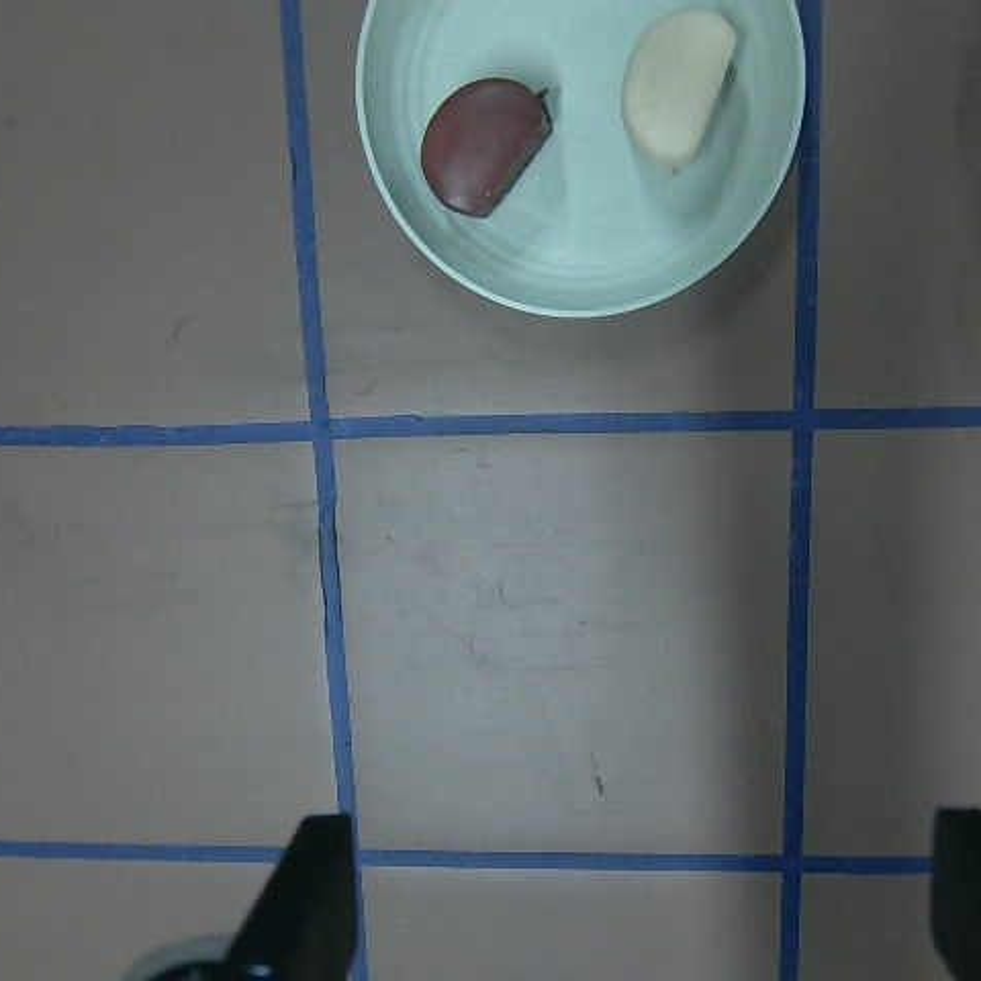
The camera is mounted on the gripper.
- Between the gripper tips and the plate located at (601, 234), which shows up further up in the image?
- the plate located at (601, 234)
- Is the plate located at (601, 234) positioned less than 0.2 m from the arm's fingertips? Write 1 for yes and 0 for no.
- 0
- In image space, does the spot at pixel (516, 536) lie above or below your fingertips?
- above
